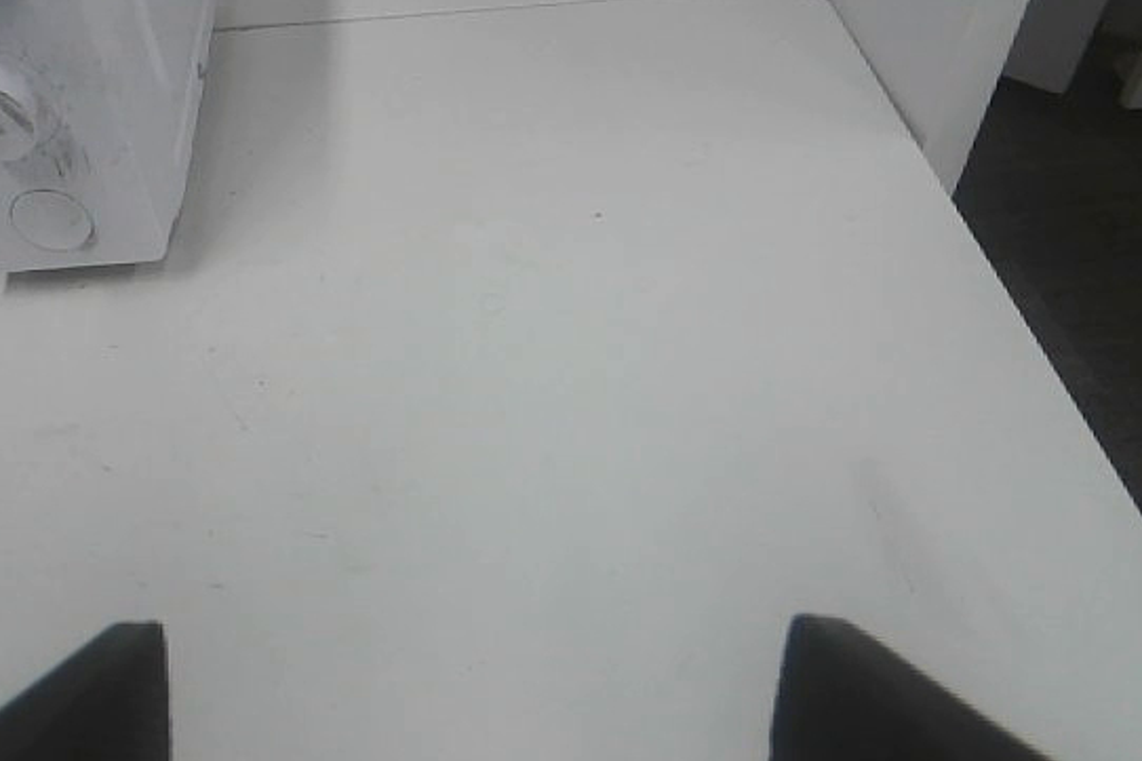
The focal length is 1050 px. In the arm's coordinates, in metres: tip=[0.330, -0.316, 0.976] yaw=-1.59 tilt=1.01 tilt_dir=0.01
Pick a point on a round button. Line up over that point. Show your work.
Round button: at (53, 220)
Spot straight below the gripper: below the image
Gap right in the image ≈ -0.196 m
Gap up in the image ≈ 0.326 m
Image right, in the arm's axes = (cos(yaw), sin(yaw)) = (cos(-1.59), sin(-1.59)) = (-0.019, -1.000)
Image up, in the arm's axes = (-sin(yaw), cos(yaw)) = (1.000, -0.019)
Move = gap right × image right + gap up × image up = -0.196 × (-0.019, -1.000) + 0.326 × (1.000, -0.019) = (0.330, 0.190) m
Goal = tip + move = (0.330, -0.316) + (0.330, 0.190) = (0.660, -0.126) m
Length of the move = √(0.330² + 0.190²) = 0.381 m
Lined up already (within 0.02 m)? 0.381 ≥ 0.02, so no
